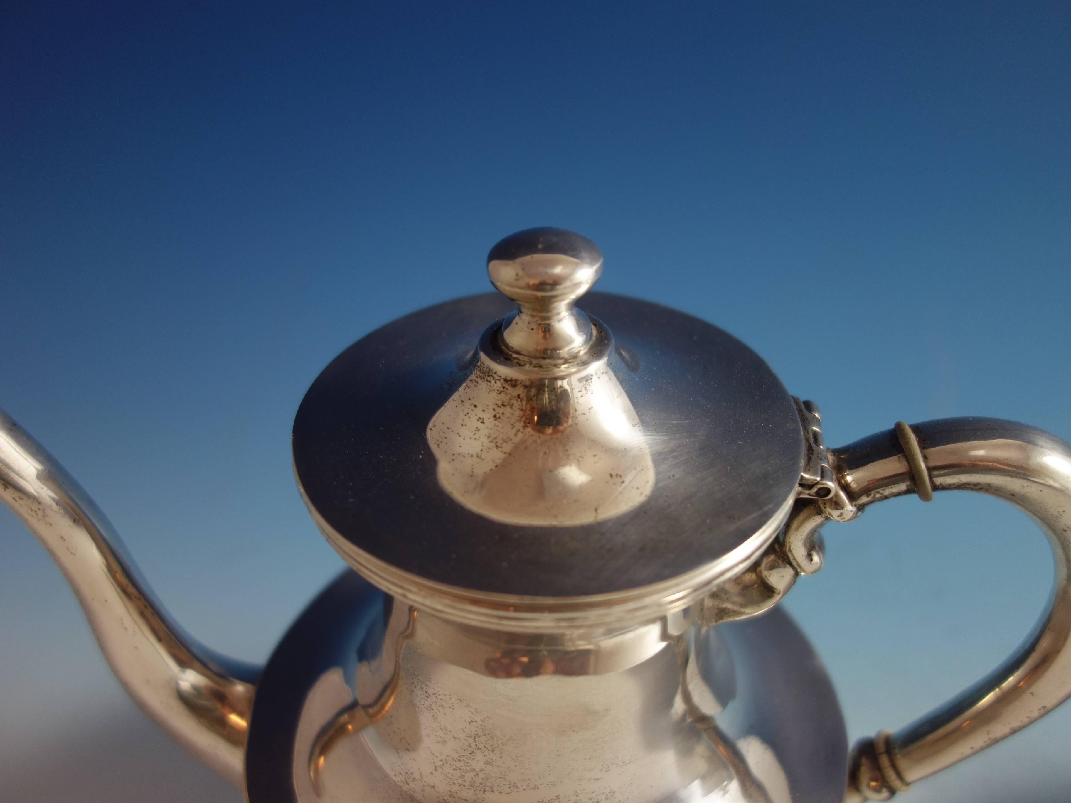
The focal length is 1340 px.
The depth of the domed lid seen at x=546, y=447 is 19.0 cm.
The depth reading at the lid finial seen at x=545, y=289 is 18.8 cm.
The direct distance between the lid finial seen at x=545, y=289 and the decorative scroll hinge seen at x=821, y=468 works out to 5.2 cm.
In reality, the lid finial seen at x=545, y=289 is 1.9 cm wide.
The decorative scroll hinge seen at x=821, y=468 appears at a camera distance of 20.4 cm.
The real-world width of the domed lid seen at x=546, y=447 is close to 7.3 cm.
